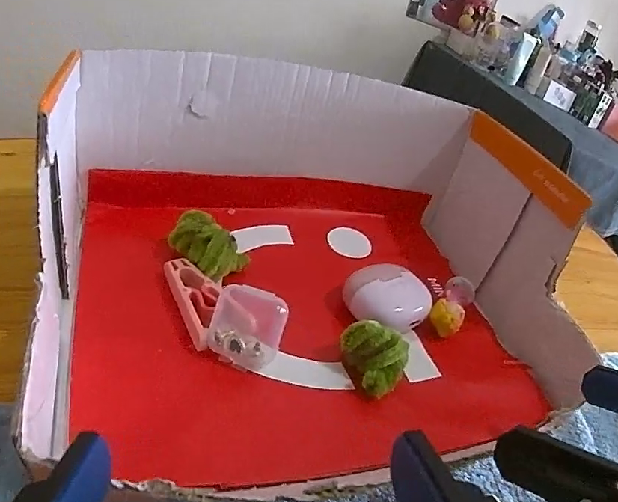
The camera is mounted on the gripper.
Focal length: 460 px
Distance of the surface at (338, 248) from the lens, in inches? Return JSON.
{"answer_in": 12}
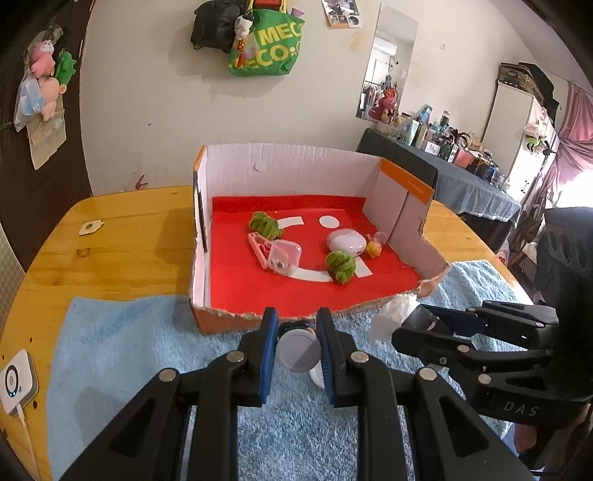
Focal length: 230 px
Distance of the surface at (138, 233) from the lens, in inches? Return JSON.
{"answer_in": 11}
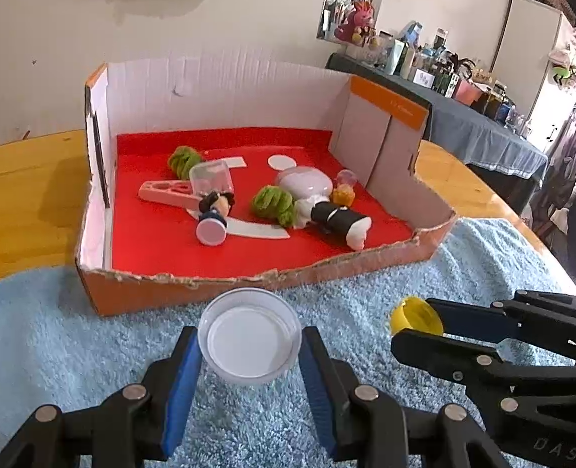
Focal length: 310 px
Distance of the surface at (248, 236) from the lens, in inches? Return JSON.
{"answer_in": 9}
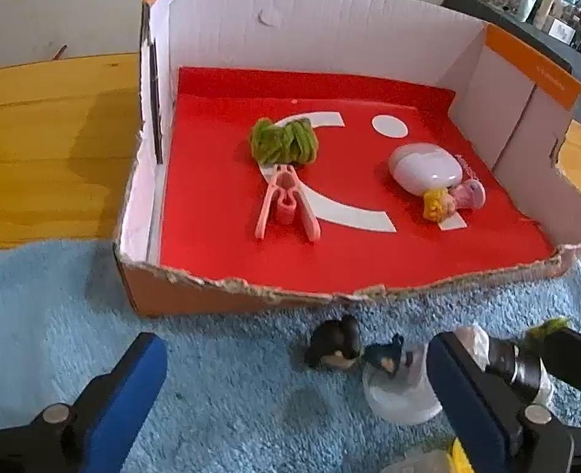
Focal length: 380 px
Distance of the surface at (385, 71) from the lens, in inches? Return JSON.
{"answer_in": 12}
